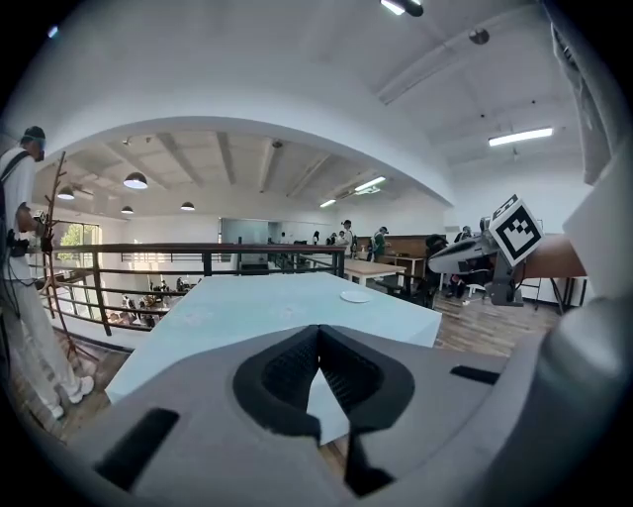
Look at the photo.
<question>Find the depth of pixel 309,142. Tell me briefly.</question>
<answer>Pixel 309,142 sits about 1.42 m away.</answer>
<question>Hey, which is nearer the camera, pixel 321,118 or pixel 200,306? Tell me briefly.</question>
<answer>It's pixel 200,306.</answer>
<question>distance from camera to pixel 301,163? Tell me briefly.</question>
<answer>It's roughly 4.47 m from the lens.</answer>
